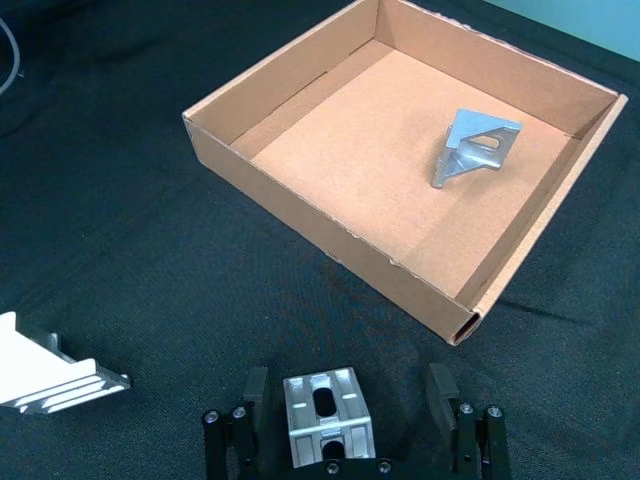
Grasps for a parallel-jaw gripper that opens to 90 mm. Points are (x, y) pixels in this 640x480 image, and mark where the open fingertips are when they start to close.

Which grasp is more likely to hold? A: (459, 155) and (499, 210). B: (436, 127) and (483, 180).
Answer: B

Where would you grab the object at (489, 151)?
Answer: [[439, 129], [477, 177]]

